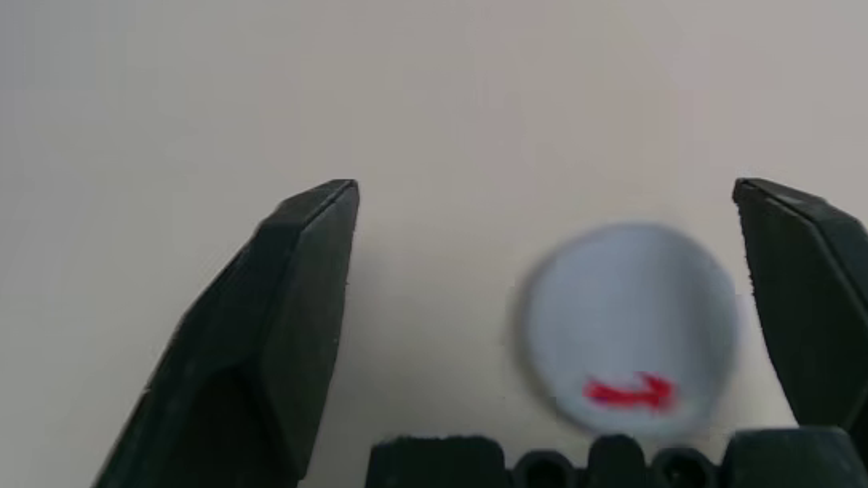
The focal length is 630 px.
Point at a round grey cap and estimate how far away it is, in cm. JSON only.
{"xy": [632, 327], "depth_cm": 14.0}
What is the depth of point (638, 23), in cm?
19.1
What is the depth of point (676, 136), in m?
0.164
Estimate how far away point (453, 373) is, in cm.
14.7
